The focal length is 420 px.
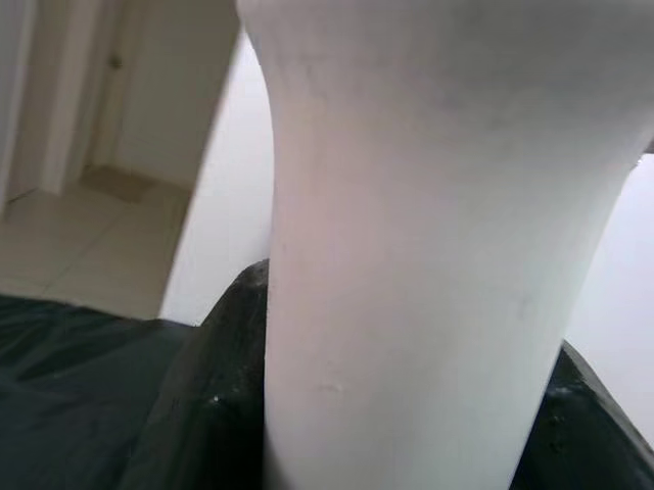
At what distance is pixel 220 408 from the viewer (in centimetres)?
5.4

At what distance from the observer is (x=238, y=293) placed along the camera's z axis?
0.07 metres

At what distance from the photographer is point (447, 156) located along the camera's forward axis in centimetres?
5.0

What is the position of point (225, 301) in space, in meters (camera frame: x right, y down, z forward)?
(-0.018, 0.010, 0.069)

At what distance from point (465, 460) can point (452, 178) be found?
37mm

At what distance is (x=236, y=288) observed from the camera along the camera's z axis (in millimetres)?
70

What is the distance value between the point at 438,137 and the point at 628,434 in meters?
0.05

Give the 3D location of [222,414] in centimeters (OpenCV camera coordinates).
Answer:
(-1.4, 2.3, 5.4)

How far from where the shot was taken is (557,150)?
0.164 ft

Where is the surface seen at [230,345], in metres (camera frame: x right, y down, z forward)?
(-0.015, 0.015, 0.061)

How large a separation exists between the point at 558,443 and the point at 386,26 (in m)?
0.06

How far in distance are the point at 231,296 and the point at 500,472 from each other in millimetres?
47

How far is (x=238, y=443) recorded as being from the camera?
0.182 feet

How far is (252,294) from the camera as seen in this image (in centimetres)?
6.8

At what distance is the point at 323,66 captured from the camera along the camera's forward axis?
50mm

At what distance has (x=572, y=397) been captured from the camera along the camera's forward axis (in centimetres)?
5.8
